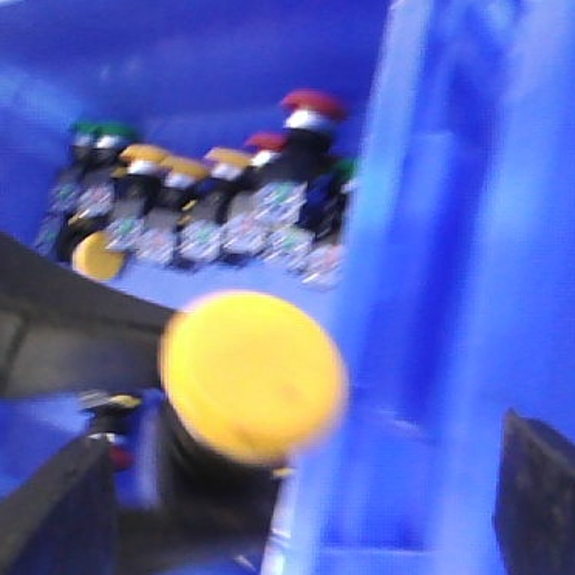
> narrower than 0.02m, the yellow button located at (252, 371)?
no
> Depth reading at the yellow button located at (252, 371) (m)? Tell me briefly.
I'd estimate 0.159m.
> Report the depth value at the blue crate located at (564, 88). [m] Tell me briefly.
Somewhere near 0.232m.
